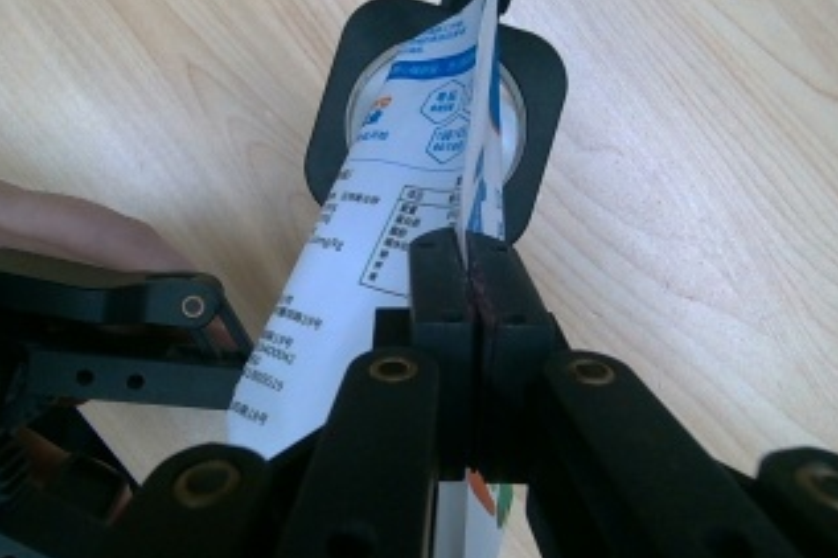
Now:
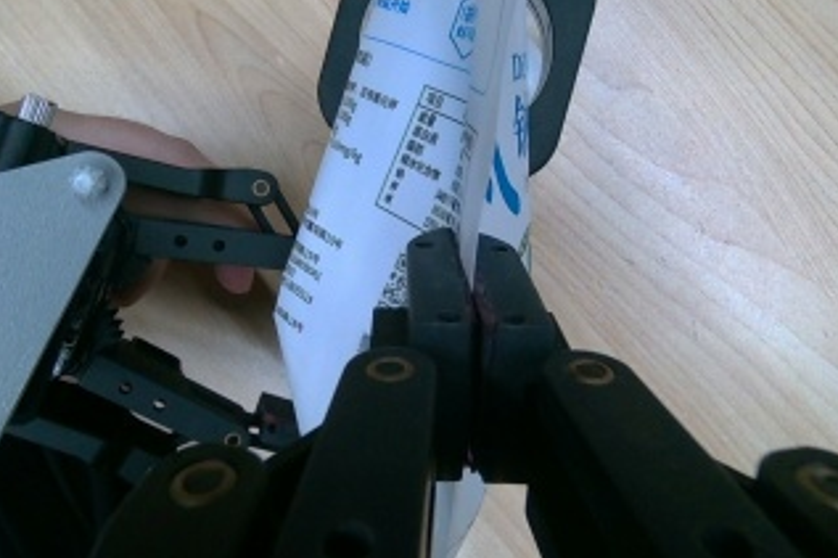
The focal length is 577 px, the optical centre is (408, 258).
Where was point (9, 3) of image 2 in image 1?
[1, 44]
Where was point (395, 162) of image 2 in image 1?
[378, 245]
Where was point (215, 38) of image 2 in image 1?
[204, 84]
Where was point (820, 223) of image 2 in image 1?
[779, 277]
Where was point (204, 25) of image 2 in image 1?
[194, 71]
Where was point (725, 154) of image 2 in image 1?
[691, 209]
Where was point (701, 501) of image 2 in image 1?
on the gripper
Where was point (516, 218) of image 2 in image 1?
hidden
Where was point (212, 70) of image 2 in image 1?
[201, 115]
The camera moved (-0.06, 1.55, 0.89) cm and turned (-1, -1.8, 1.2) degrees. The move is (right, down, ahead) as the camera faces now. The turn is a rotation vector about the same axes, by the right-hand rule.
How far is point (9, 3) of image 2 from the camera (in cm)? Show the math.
Same point in image 1: (1, 44)
Lens distortion: small
Without the rotation = (1, 44) rotated by (1, 1.8, -1.2) degrees = (21, 45)
Disparity in y = 45 - 3 = 42 px
Pixels from centre = 45 - 258 = -213 px
Depth = (focal length * move down - pixels from centre * move ahead) / disparity = (577 * 1.55 - (-213) * 0.89) / 42 = (894.35 - (-189.57)) / 42 = 1083.92 / 42 = 25.8 cm
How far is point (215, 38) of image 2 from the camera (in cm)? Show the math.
Same point in image 1: (204, 84)
Lens distortion: small
Without the rotation = (204, 84) rotated by (1, 1.8, -1.2) degrees = (219, 79)
Disparity in y = 79 - 38 = 41 px
Pixels from centre = 79 - 258 = -179 px
Depth = (focal length * move down - pixels from centre * move ahead) / disparity = (577 * 1.55 - (-179) * 0.89) / 41 = (894.35 - (-159.31)) / 41 = 1053.66 / 41 = 25.7 cm
